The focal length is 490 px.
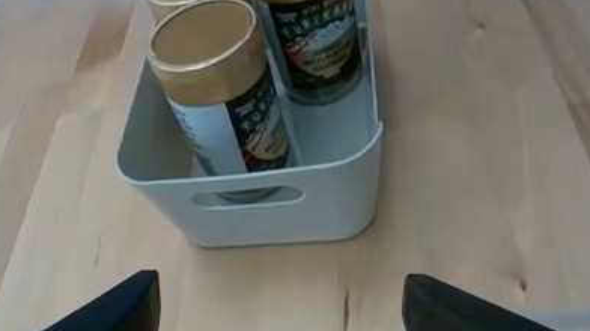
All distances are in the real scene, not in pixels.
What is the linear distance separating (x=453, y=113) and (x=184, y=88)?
0.592 ft

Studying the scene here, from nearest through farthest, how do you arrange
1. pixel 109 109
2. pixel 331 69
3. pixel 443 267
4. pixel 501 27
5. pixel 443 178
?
pixel 443 267, pixel 443 178, pixel 331 69, pixel 501 27, pixel 109 109

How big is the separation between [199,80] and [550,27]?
10.09 inches

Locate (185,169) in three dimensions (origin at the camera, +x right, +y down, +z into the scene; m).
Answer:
(-0.074, 0.002, 0.325)

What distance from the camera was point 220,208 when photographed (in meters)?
0.256

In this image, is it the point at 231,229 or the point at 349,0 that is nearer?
the point at 231,229

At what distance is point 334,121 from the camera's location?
0.346 meters

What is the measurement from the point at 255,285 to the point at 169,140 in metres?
0.106

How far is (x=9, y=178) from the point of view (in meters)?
0.381

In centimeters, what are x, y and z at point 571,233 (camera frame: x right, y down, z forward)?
(14.2, 3.6, 27.1)

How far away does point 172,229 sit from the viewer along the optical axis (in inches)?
12.55

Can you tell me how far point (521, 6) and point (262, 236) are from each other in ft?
0.837

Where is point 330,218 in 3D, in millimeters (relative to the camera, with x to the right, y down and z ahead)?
(18, 29, 264)

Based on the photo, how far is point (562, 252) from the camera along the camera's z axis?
26.6 cm

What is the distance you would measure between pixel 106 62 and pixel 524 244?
37.4cm

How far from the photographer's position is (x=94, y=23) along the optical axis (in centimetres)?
49.6

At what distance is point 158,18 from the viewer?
27.9cm

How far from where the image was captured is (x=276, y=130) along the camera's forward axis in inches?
11.18

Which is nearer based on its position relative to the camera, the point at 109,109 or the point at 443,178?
the point at 443,178

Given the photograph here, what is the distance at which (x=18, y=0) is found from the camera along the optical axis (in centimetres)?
56.4

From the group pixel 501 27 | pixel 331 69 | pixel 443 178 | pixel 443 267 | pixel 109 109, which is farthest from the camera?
pixel 109 109

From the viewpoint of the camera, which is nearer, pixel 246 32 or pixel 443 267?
pixel 246 32

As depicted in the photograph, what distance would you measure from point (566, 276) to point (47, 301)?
0.999ft
